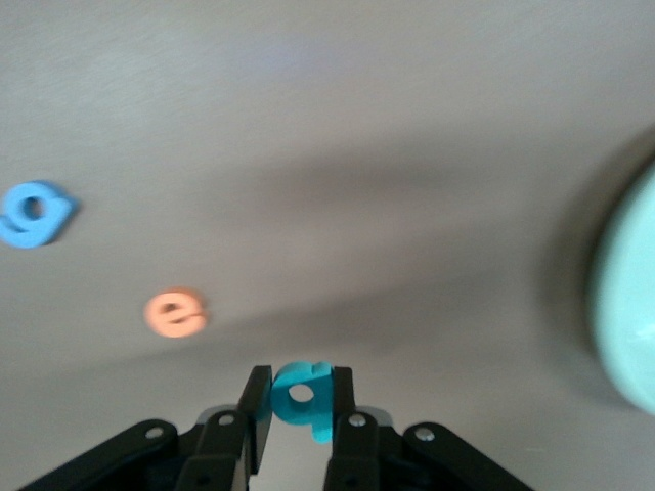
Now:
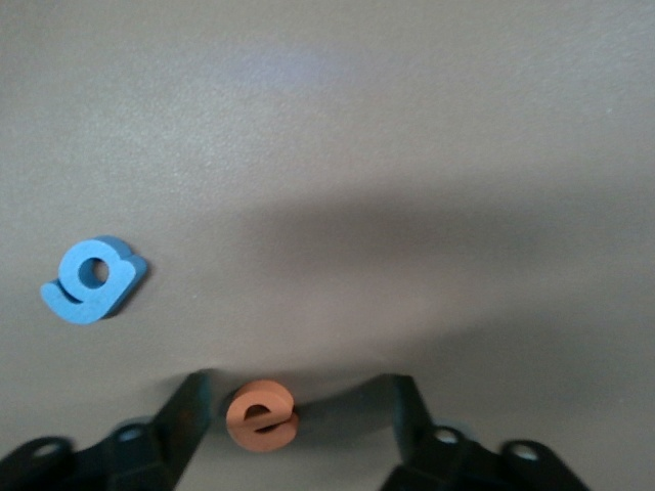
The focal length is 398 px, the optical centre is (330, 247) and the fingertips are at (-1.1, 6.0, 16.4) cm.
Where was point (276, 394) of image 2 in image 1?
[189, 295]
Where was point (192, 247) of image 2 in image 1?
[113, 188]
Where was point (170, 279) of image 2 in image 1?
[98, 213]
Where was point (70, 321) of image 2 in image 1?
[15, 246]
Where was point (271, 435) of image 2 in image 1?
[183, 324]
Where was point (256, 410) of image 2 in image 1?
[171, 307]
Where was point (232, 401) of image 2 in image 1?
[151, 301]
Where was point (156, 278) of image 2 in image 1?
[85, 213]
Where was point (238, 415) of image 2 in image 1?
[155, 311]
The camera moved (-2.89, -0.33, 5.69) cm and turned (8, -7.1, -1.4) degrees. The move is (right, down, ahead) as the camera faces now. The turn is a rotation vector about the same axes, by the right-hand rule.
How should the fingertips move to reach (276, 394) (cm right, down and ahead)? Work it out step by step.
In image 1: (189, 295)
Lens distortion: small
Without the rotation = (189, 295) rotated by (-8, 7.1, 1.4) degrees = (238, 347)
Shift in y = 347 - 394 = -47 px
Pixels from centre = 347 - 247 = 100 px
Depth = (focal length * move down - pixels from centre * move ahead) / shift = (398 * (-0.33) - 100 * 5.69) / (-47) = (-131.34 - 569) / (-47) = -700.34 / (-47) = 14.9 cm
Right of the camera = (x - centre x) * depth / focal length = (276 - 330) * 14.9 / 398 = -2.0 cm
Down from the camera = (y - centre y) * depth / focal length = (394 - 247) * 14.9 / 398 = 5.5 cm
Offset = (right, down, depth) - fingertips = (-2.0, 5.5, 14.9) - (-1.1, 6.0, 16.4) = (-0.9, -0.5, -1.5) cm
Between the fingers? yes
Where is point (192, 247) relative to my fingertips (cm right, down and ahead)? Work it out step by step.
In image 1: (113, 188)
Lens distortion: small, but there's too little parallax to triangulate reliably
Estimated depth ≈ 14.6 cm
Right of the camera = (x - centre x) * depth / focal length = (192 - 330) * 14.6 / 398 = -5.1 cm
Down from the camera = (y - centre y) * depth / focal length = (247 - 247) * 14.6 / 398 = 0.0 cm
Offset = (right, down, depth) - fingertips = (-5.1, 0.0, 14.6) - (-1.1, 6.0, 16.4) = (-4.0, -6.0, -1.8) cm
Between the fingers? no
